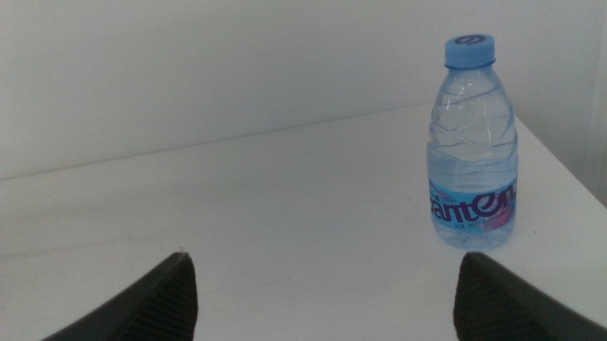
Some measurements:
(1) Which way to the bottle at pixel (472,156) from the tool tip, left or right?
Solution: Right!
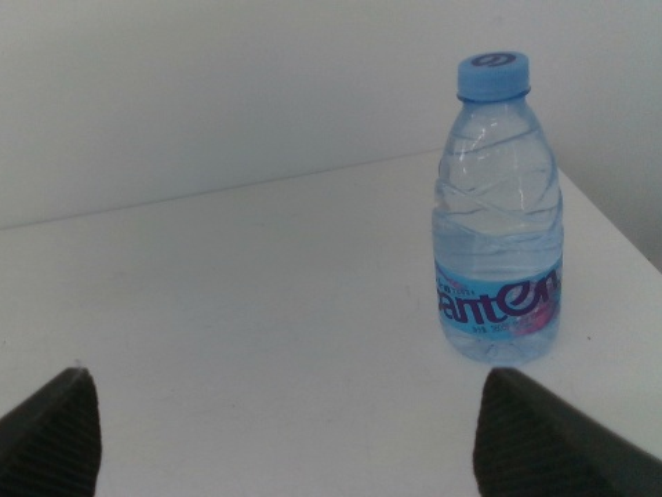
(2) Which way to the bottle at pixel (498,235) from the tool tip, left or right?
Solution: Right!
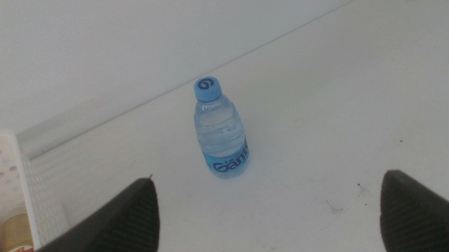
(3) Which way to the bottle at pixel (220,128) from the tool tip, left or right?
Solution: Left!
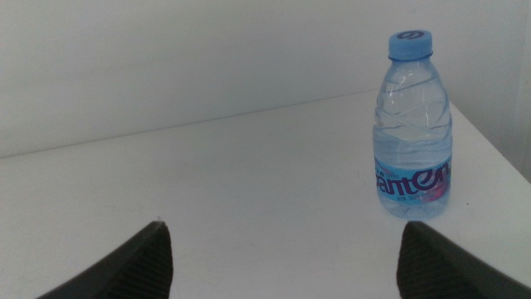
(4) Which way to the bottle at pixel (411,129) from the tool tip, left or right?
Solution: Right!
